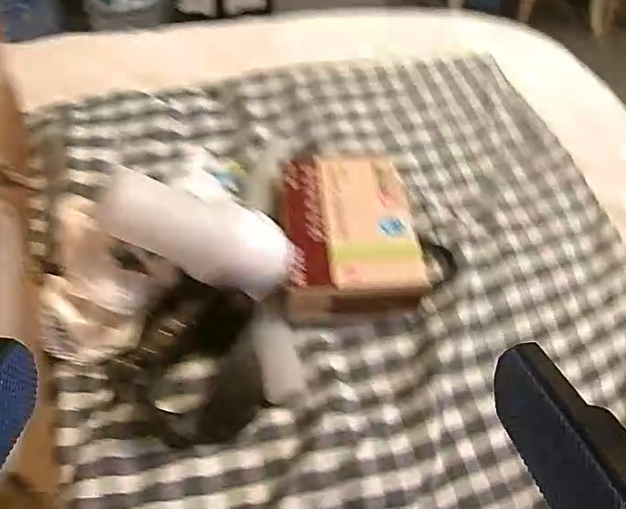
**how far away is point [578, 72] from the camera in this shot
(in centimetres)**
About 48.6 centimetres

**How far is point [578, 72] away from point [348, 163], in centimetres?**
About 30.8 centimetres

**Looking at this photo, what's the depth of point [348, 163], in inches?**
About 13.3 inches

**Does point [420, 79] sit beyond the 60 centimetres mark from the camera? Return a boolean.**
False

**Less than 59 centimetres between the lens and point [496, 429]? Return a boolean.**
True

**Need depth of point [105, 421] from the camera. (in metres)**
About 0.252 metres

